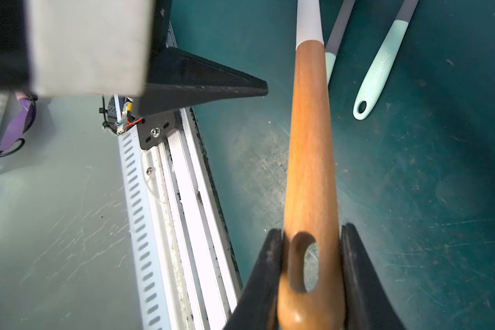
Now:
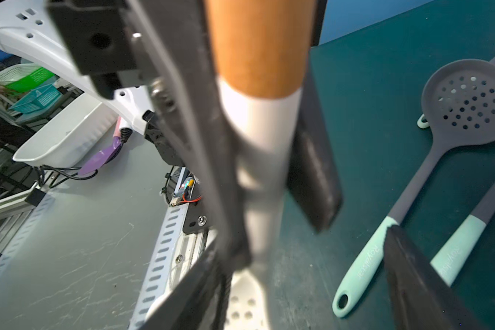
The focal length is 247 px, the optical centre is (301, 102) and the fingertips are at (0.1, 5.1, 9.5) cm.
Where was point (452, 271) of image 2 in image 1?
[384, 72]
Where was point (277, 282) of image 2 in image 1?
[244, 148]
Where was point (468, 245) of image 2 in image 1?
[395, 46]
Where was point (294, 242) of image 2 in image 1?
[249, 111]
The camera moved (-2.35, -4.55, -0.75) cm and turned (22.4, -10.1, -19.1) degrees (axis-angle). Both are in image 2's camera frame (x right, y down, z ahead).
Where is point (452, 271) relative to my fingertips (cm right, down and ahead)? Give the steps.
Match in image 1: (384, 72)
Lens distortion: small, but non-square pixels can throw off triangulation
Estimated depth ≈ 22.8 cm
Right of the camera ≈ 13.9 cm
Down from the camera ≈ 14.6 cm
Offset = (right, down, depth) − fingertips = (13.9, 14.6, 22.8) − (0.1, 5.1, 9.5) = (13.8, 9.5, 13.3) cm
Would closing now pinch that exact spot? no
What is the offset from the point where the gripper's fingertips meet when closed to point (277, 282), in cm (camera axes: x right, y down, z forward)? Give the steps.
Match in image 1: (244, 148)
Lens distortion: small, but non-square pixels can throw off triangulation
Estimated depth ≈ 28.3 cm
Right of the camera ≈ -2.8 cm
Down from the camera ≈ 19.3 cm
Offset = (right, down, depth) − fingertips = (-2.8, 19.3, 28.3) − (0.1, 5.1, 9.5) = (-2.9, 14.2, 18.8) cm
Would closing now pinch that exact spot? no
